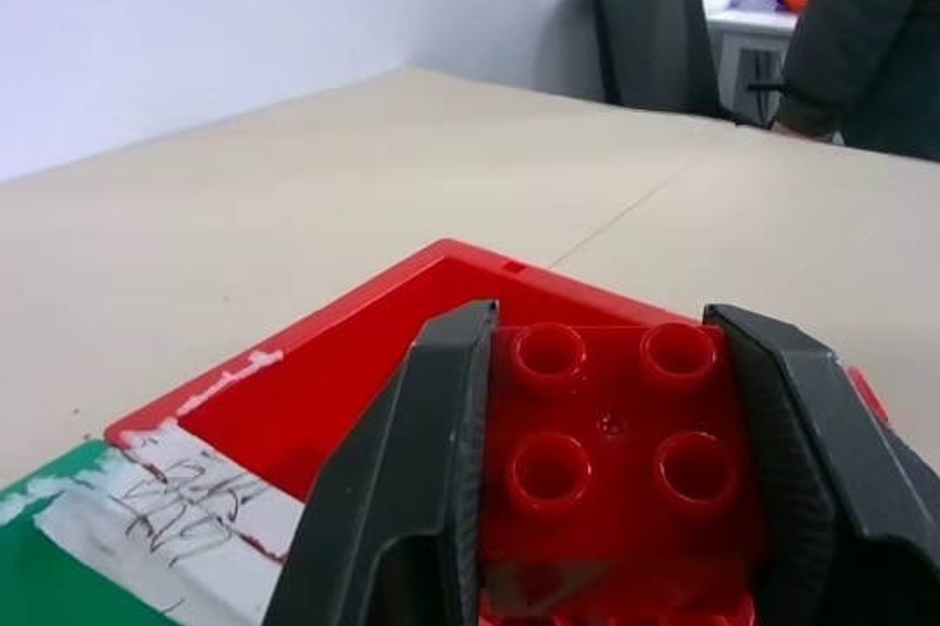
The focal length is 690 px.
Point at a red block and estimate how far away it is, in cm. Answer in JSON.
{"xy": [621, 507], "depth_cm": 7.5}
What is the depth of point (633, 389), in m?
0.085
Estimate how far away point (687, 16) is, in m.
1.199
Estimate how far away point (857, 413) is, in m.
0.067
